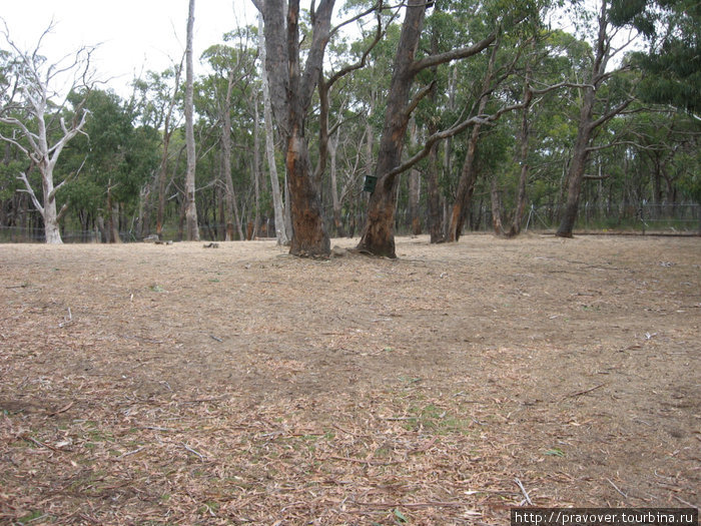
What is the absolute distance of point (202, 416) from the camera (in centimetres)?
320

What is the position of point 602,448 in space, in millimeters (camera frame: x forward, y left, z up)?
(2797, -1304, -959)

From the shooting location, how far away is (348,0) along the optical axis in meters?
23.9

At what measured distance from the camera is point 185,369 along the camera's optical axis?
12.8 ft

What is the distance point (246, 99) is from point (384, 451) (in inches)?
1153

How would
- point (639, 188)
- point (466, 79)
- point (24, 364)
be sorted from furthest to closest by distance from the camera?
point (639, 188) > point (466, 79) > point (24, 364)

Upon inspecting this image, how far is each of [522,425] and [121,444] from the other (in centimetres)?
219

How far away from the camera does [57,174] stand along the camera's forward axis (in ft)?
103

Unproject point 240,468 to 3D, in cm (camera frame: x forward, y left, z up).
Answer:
(265, 54, -101)

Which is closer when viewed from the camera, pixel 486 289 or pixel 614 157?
pixel 486 289

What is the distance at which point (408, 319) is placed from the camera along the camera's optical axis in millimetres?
5617

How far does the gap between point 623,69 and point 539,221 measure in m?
18.0

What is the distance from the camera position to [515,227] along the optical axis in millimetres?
17688

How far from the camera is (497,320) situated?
5629 millimetres

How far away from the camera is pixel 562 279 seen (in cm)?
793

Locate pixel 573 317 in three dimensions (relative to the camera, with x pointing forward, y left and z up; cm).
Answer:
(578, -238, -58)

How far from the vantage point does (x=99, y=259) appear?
805 cm

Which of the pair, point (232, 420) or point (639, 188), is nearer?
point (232, 420)

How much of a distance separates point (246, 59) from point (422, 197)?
597 inches

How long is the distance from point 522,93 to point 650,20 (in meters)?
5.42

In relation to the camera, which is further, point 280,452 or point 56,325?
point 56,325

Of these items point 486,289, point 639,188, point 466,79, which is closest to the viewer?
point 486,289

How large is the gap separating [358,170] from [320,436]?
31.6 meters
